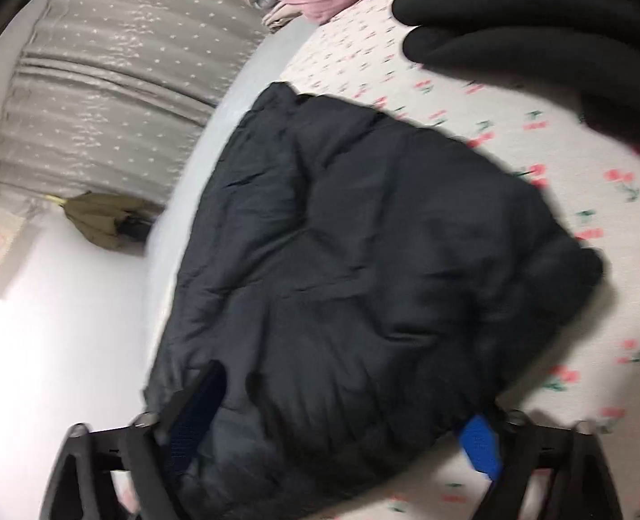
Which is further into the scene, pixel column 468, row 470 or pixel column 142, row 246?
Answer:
pixel column 142, row 246
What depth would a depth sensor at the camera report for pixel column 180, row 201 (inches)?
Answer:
37.4 in
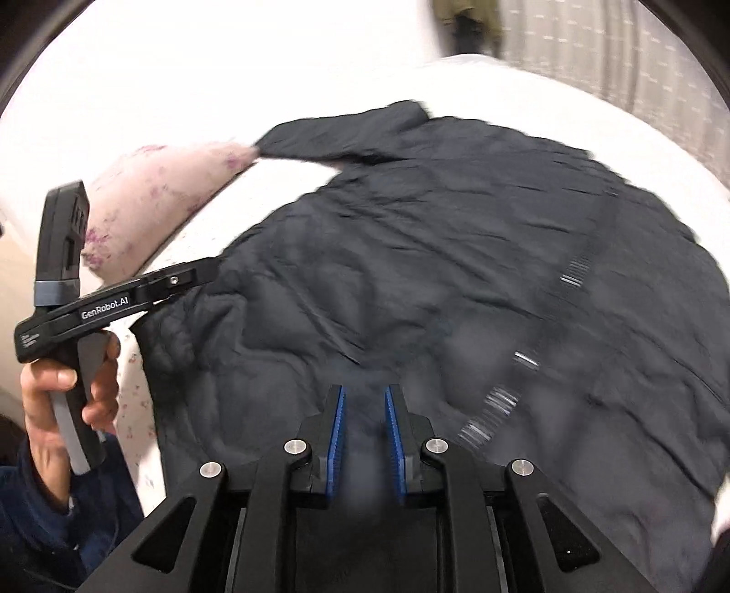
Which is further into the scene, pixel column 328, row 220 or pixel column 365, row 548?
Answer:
pixel column 328, row 220
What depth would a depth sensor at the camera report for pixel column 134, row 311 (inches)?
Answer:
5.2 in
